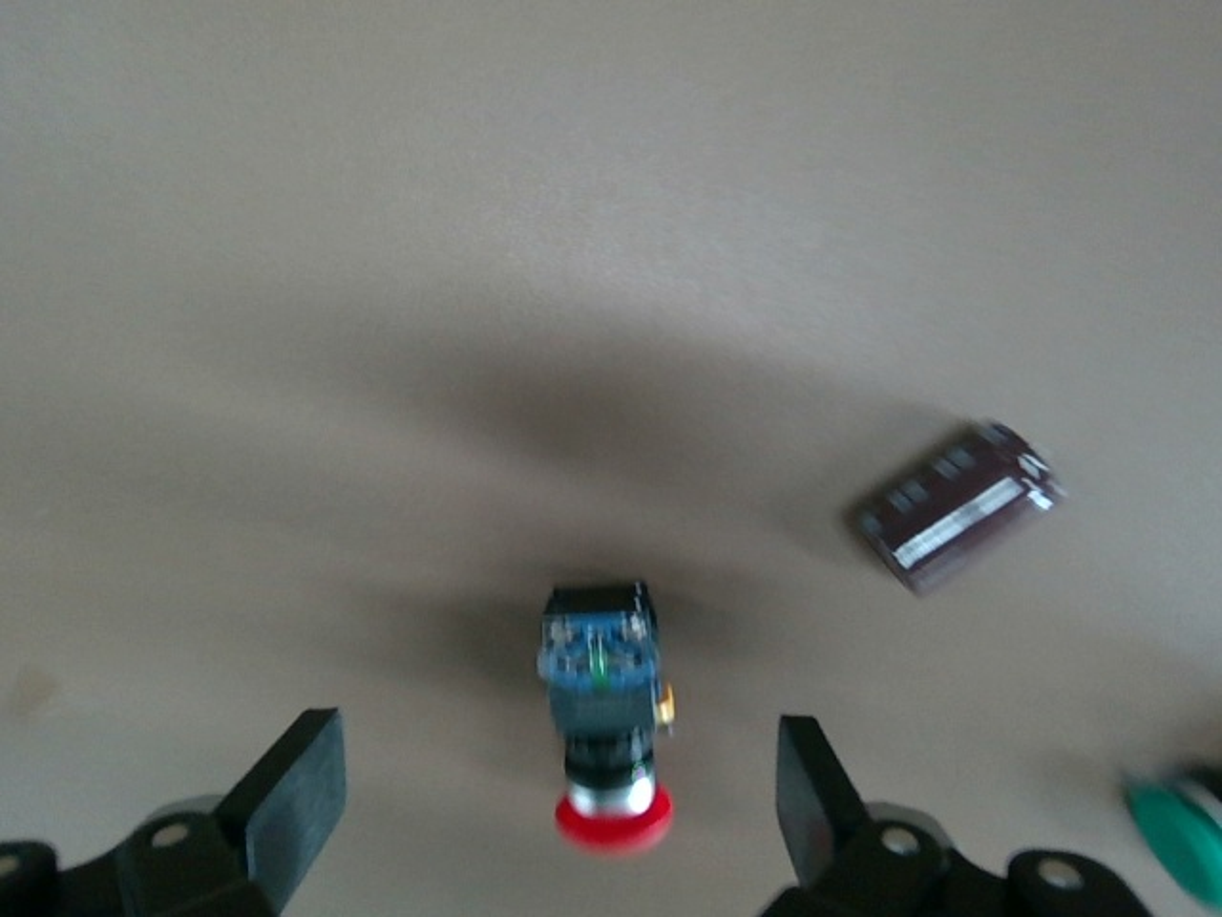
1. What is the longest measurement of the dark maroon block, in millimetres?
Roughly 54 millimetres at its longest.
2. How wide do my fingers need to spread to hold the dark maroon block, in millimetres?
Around 31 millimetres, I'd say.
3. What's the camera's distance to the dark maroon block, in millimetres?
Its depth is about 215 millimetres.
